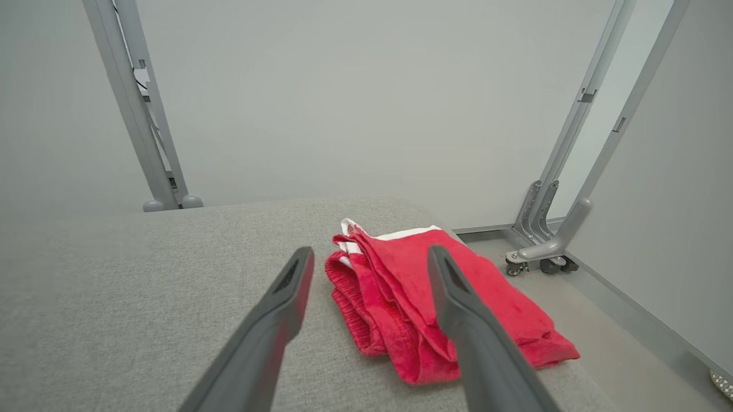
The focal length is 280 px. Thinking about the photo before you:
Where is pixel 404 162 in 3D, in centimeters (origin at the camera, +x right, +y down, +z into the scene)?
(9.5, -16.3, 70.9)

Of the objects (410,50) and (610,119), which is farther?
(610,119)

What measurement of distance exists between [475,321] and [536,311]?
0.173 meters

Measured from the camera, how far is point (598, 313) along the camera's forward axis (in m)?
0.686

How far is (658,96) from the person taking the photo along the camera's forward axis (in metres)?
0.550

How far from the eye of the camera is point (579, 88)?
0.713 m

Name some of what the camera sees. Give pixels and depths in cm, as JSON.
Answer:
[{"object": "red garment", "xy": [389, 286], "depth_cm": 20.3}]

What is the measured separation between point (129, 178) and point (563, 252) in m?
1.068

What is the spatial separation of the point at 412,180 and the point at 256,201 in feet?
1.286

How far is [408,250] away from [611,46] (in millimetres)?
826

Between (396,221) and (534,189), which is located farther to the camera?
(534,189)

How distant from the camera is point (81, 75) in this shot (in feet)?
1.468

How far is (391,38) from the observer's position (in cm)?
54.9

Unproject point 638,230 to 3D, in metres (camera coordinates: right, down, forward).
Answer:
(0.599, 0.006, 0.600)

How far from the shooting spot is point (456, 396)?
179 millimetres

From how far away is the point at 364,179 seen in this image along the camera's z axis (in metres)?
0.709

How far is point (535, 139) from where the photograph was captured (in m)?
0.768

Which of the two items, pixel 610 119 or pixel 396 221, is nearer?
pixel 396 221
